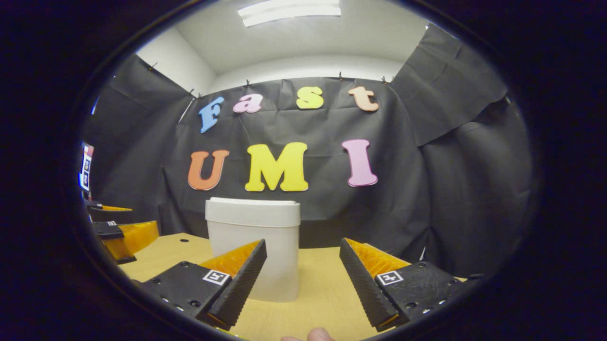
Q1. The spot at 293,264 and the spot at 264,130: how much farther off is the second one? A rough figure will do.
A1. 615 mm.

Q2. I'd like to know which is nearer the camera: the spot at 343,77 or the spot at 391,89.
A2. The spot at 391,89.

Q3. camera to the spot at 260,139 distance pls
A rough figure will do.
A3. 856 mm.

Q4. What's the depth to the spot at 218,122? A rough figure will do.
A4. 915 mm.

Q5. Using depth, how far is the spot at 343,77 from the spot at 260,139? A rough figure will do.
A5. 865 mm.

Q6. Taking 400 mm as the threshold, is the spot at 248,161 beyond it from the camera?
A6. Yes.

